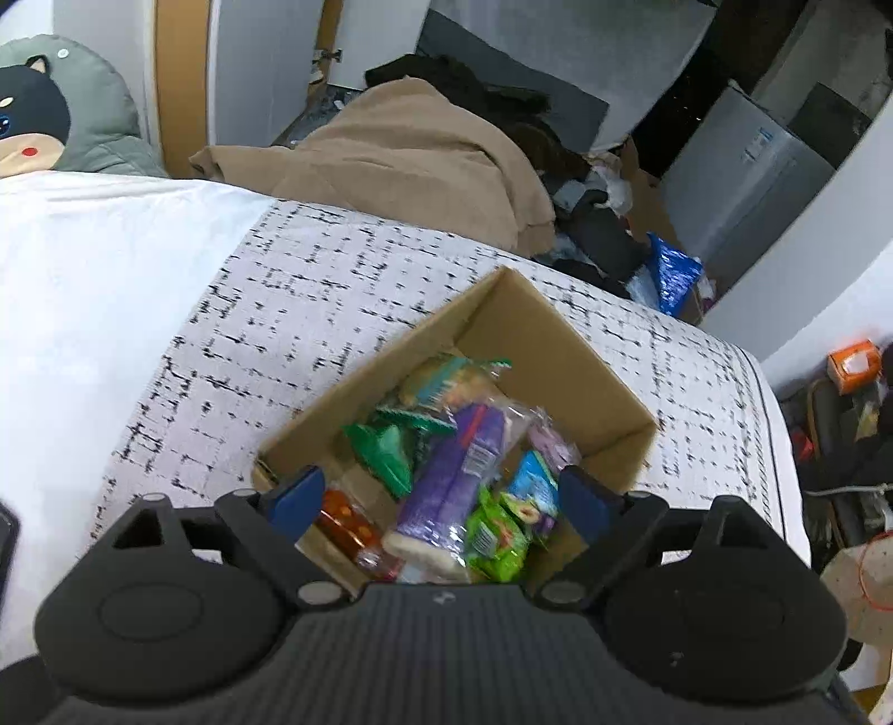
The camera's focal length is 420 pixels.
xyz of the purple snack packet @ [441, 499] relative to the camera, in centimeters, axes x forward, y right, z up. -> [21.9, 0.0, -7.0]
